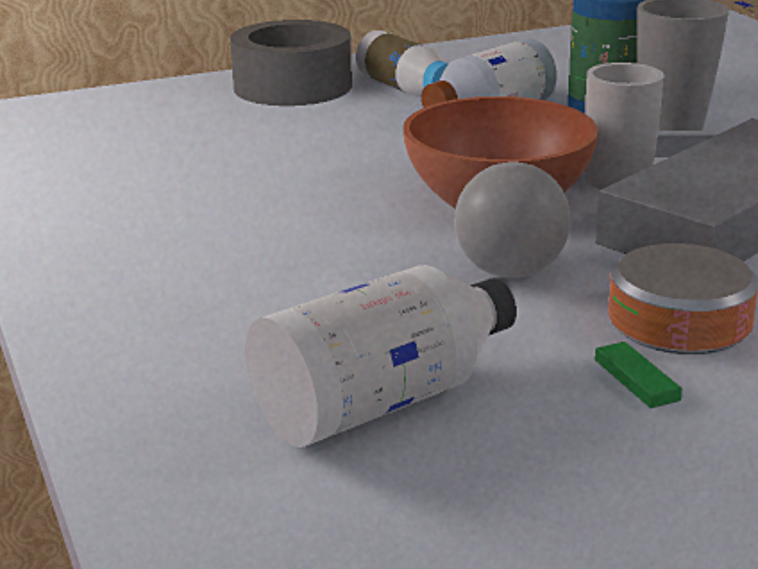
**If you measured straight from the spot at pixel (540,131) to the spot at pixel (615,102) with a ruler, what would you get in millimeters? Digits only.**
68

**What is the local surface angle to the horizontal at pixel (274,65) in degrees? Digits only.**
90

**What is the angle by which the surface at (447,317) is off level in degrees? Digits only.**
52

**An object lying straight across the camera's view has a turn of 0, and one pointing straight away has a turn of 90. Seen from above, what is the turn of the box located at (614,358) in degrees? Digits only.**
67

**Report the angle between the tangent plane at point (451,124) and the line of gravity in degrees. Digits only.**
18

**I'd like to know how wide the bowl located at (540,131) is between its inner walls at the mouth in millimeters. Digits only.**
128

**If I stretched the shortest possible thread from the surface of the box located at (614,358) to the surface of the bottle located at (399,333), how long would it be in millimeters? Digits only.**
51

